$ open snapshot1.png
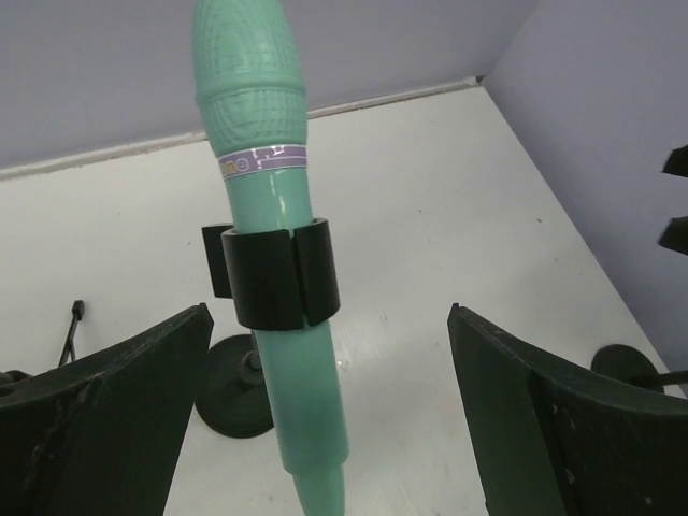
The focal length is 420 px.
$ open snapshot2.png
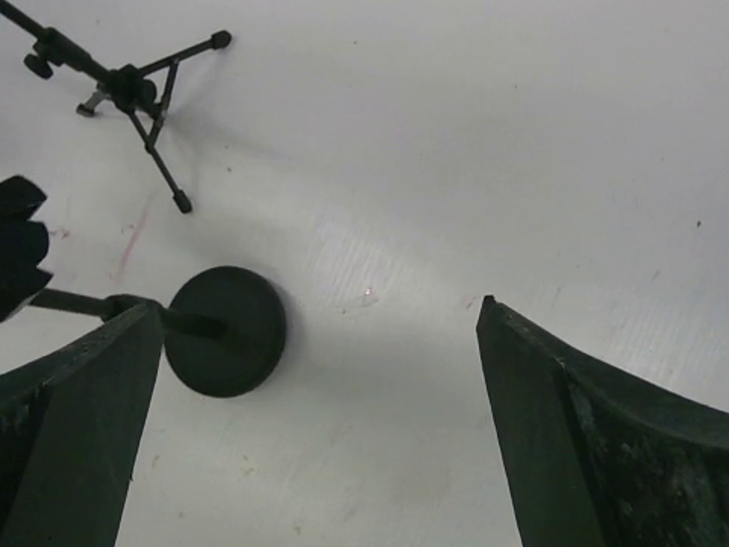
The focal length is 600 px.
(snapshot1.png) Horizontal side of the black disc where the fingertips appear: right
